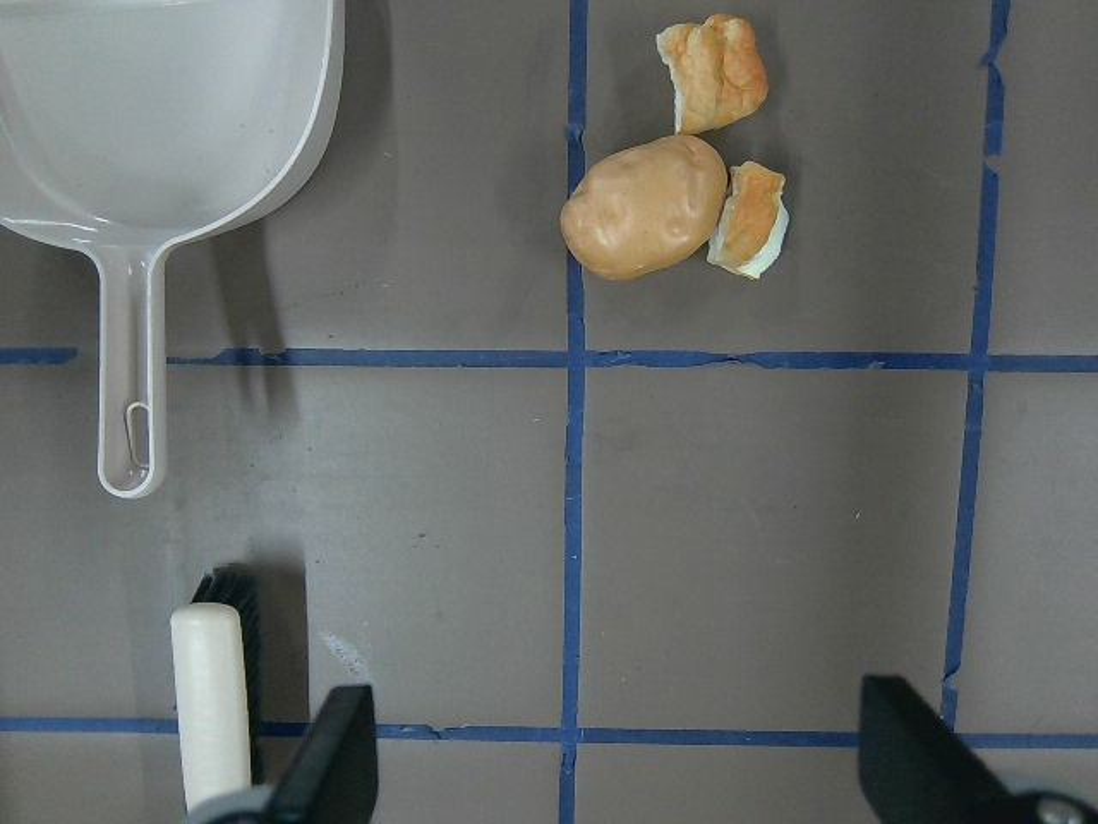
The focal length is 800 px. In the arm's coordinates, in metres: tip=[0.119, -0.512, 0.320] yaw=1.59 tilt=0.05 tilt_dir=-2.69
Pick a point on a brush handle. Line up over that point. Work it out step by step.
Brush handle: pixel (208, 648)
Where the gripper would land: (585, 471)
Gap right in the picture: about -0.214 m
Gap up in the picture: about -0.089 m
Picture right, in the arm's axes = (cos(yaw), sin(yaw)) = (cos(1.59), sin(1.59)) = (-0.019, 1.000)
Picture up, in the arm's axes = (-sin(yaw), cos(yaw)) = (-1.000, -0.019)
Move = gap right * picture right + gap up * picture up = -0.214 * (-0.019, 1.000) + (-0.089) * (-1.000, -0.019) = (0.093, -0.212) m
New position = tip + move = (0.119, -0.512) + (0.093, -0.212) = (0.212, -0.724) m
Length of the move = sqrt(0.093^2 + (-0.212)^2) = 0.232 m
Lined up before the move (within 0.02 m)? 0.232 >= 0.02, so no
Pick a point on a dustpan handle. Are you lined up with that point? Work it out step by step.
Dustpan handle: pixel (131, 273)
Where the gripper would land: (585, 471)
Gap right in the picture: about -0.232 m
Gap up in the picture: about 0.116 m
Picture right, in the arm's axes = (cos(yaw), sin(yaw)) = (cos(1.59), sin(1.59)) = (-0.019, 1.000)
Picture up, in the arm's axes = (-sin(yaw), cos(yaw)) = (-1.000, -0.019)
Move = gap right * picture right + gap up * picture up = -0.232 * (-0.019, 1.000) + 0.116 * (-1.000, -0.019) = (-0.112, -0.234) m
New position = tip + move = (0.119, -0.512) + (-0.112, -0.234) = (0.007, -0.746) m
Length of the move = sqrt((-0.112)^2 + (-0.234)^2) = 0.259 m
Lined up (within 0.02 m)? 0.259 >= 0.02, so no
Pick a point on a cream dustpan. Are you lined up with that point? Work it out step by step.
Cream dustpan: pixel (165, 121)
Where the gripper would land: (585, 471)
Gap right in the picture: about -0.240 m
Gap up in the picture: about 0.212 m
Picture right, in the arm's axes = (cos(yaw), sin(yaw)) = (cos(1.59), sin(1.59)) = (-0.019, 1.000)
Picture up, in the arm's axes = (-sin(yaw), cos(yaw)) = (-1.000, -0.019)
Move = gap right * picture right + gap up * picture up = -0.240 * (-0.019, 1.000) + 0.212 * (-1.000, -0.019) = (-0.207, -0.244) m
New position = tip + move = (0.119, -0.512) + (-0.207, -0.244) = (-0.088, -0.756) m
Length of the move = sqrt((-0.207)^2 + (-0.244)^2) = 0.320 m
Lined up (within 0.02 m)? 0.320 >= 0.02, so no
